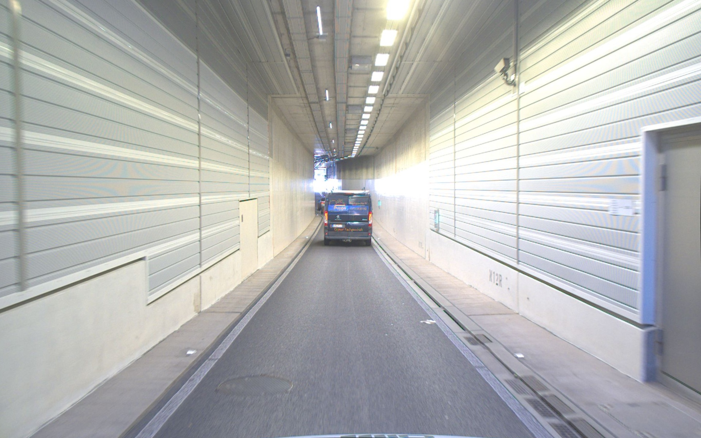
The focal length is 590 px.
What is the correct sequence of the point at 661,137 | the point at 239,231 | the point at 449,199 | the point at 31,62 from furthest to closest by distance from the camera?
the point at 449,199, the point at 239,231, the point at 661,137, the point at 31,62

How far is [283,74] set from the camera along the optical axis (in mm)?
14818

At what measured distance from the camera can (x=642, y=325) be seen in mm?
5544

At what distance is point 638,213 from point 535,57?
349cm

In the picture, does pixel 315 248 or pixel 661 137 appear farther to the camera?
pixel 315 248

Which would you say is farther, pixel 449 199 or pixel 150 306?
pixel 449 199

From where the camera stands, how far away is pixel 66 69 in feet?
14.8

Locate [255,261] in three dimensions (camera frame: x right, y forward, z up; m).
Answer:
(-2.49, 14.50, -1.07)

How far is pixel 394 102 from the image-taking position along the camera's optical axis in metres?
19.4

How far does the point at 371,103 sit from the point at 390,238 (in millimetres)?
11642

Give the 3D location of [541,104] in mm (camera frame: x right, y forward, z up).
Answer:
(2533, 8040, 1440)

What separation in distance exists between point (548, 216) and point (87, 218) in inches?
221

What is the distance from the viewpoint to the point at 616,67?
5903 millimetres

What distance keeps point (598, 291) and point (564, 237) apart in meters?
1.04

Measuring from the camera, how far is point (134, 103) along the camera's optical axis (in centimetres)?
601

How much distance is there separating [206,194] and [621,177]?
236 inches

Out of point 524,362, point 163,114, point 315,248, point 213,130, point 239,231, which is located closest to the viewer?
point 524,362

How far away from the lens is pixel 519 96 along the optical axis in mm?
9063

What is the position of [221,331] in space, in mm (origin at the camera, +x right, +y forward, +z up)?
(-1753, 7669, -1446)

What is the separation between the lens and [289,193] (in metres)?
24.5

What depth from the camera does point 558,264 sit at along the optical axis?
7468 mm

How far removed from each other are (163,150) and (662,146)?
5.28 metres
